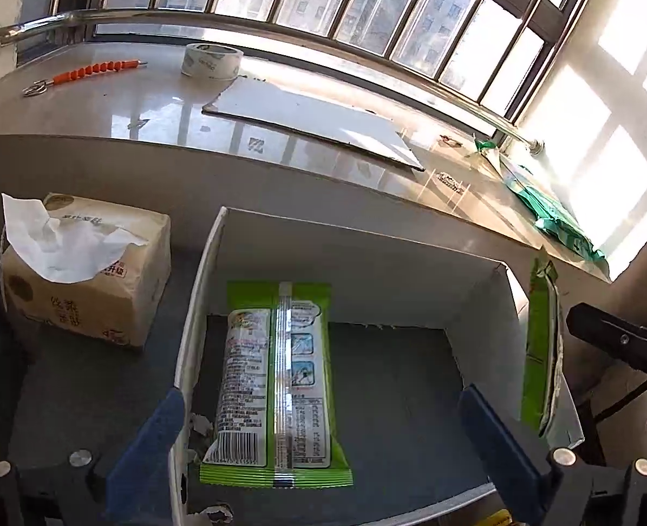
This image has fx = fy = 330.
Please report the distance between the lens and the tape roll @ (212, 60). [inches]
Roughly 16.7 in

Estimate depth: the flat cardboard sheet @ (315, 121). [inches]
Roughly 16.0 in

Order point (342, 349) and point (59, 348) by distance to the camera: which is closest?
Point (59, 348)

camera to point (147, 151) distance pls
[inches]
Roughly 10.2 in

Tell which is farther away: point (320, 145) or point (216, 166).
Point (320, 145)

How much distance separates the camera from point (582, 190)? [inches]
Roughly 23.7 in

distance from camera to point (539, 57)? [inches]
Roughly 25.2 in

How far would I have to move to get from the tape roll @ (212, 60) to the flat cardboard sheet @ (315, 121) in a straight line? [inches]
Roughly 8.1 in

